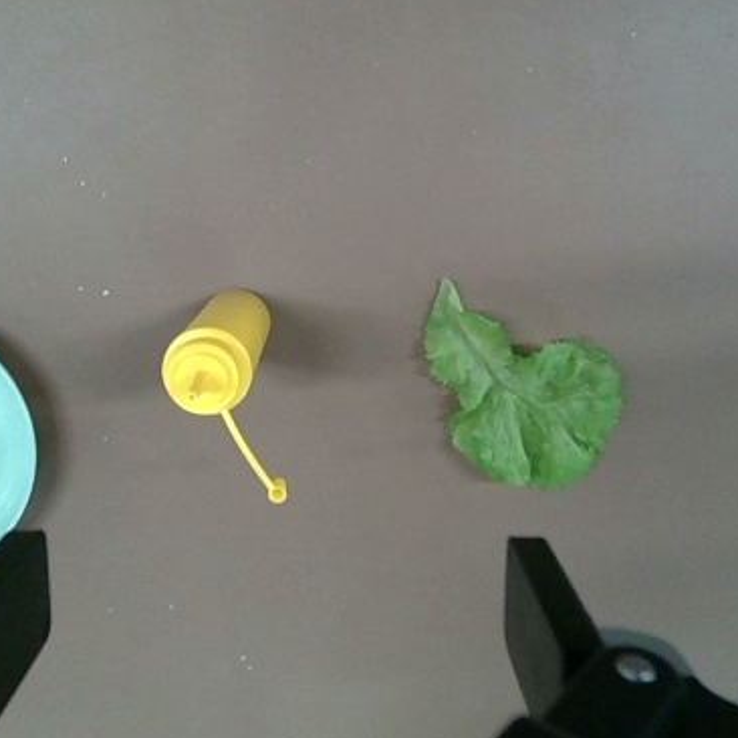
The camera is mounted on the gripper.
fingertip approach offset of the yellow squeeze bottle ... 9 inches
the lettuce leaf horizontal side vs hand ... right
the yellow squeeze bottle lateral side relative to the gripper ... left
